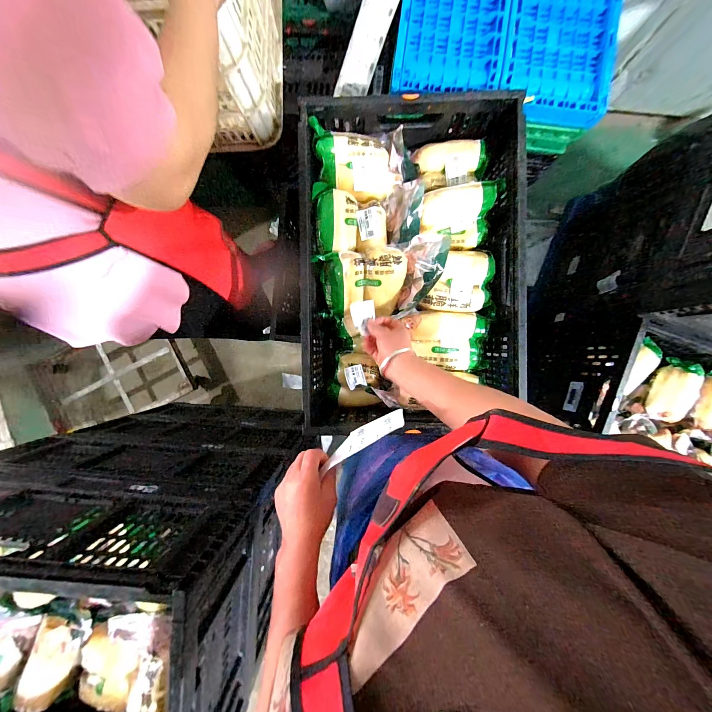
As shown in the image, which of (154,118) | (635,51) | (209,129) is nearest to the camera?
(154,118)

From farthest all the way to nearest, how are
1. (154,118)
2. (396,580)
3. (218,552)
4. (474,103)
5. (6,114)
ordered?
(474,103), (218,552), (154,118), (6,114), (396,580)

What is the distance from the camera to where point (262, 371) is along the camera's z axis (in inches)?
53.23

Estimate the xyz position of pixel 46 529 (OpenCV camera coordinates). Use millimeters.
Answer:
(-444, 249, 431)

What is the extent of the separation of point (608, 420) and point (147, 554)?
864 mm

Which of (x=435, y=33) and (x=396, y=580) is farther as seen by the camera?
(x=435, y=33)

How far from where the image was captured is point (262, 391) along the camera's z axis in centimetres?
135.1

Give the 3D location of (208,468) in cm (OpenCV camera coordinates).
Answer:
(-31.3, 23.8, 63.7)

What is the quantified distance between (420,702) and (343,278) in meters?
0.52

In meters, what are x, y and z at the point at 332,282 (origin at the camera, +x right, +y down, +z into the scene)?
(-0.044, -0.140, 0.575)

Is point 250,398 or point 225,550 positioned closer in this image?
point 225,550

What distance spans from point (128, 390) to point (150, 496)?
1027 millimetres

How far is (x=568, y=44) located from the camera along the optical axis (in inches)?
22.49

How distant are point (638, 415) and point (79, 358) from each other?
206.4 cm

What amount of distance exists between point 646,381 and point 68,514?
1203mm

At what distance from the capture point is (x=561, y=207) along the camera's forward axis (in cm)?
123.1

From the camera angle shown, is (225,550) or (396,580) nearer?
(396,580)

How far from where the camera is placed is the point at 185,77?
29.7 cm

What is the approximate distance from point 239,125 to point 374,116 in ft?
0.97

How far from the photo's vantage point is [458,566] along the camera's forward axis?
0.18m

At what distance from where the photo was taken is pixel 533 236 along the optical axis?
1264 mm

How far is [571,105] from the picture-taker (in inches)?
22.15

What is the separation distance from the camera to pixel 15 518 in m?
0.46
